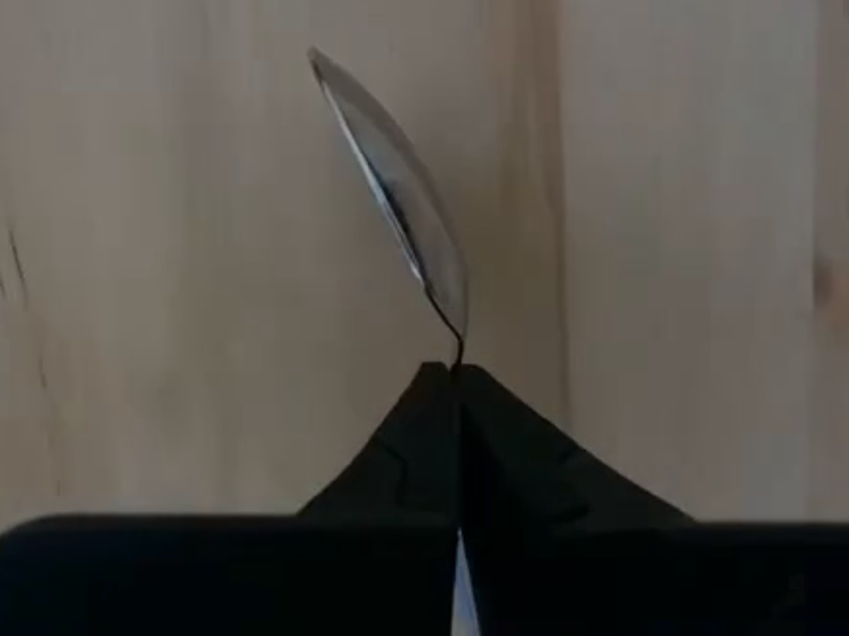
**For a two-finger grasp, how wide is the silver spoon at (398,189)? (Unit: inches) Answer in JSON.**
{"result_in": 0.4}

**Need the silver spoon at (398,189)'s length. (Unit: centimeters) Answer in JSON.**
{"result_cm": 5.1}

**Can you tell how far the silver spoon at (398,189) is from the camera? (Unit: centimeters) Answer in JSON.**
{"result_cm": 11.0}

